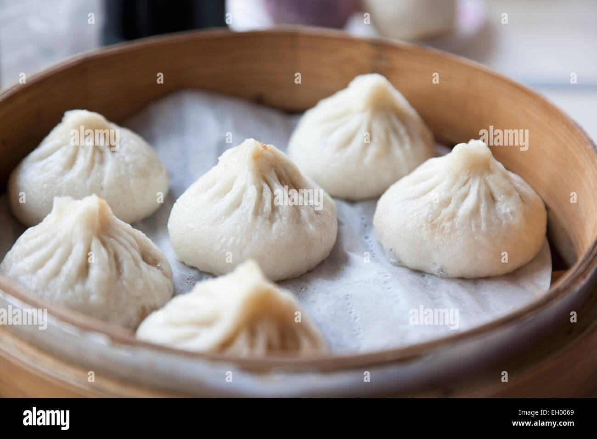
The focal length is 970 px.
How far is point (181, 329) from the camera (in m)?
0.308
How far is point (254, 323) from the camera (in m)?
0.301
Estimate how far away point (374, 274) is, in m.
0.381
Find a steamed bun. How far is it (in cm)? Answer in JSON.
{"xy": [235, 319], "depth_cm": 29.7}
